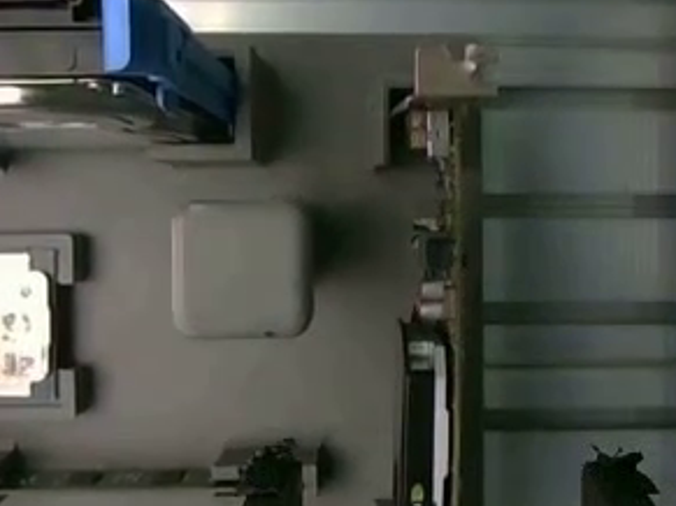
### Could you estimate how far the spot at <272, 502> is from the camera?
133 mm

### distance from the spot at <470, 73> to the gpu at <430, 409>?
98 mm

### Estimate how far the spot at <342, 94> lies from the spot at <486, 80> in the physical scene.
126 mm

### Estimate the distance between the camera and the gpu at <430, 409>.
257 mm

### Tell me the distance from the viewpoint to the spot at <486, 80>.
208 mm

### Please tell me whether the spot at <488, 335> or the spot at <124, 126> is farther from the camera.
The spot at <488, 335>

